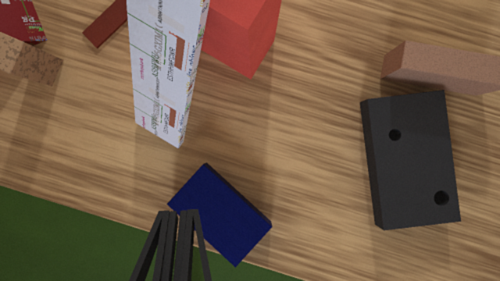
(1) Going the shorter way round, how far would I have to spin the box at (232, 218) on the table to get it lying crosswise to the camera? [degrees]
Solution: 42
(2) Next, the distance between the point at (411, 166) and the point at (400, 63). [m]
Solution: 0.097
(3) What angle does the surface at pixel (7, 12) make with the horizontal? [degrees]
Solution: 48
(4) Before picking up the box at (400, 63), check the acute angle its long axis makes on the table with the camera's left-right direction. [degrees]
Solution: 10
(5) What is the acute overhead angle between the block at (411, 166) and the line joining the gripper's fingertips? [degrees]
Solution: 86
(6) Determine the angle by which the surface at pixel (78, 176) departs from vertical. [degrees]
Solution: 90
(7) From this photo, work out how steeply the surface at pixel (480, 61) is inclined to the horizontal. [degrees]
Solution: 0
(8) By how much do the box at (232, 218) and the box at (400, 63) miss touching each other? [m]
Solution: 0.182
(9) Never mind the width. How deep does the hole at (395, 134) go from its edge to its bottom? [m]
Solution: 0.012
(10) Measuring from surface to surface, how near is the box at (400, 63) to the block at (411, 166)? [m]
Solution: 0.006
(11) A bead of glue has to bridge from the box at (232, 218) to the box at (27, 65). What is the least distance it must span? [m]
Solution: 0.171
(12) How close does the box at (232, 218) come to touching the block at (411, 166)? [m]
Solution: 0.104
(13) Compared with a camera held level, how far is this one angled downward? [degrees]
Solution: 89
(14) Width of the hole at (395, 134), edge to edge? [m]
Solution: 0.012
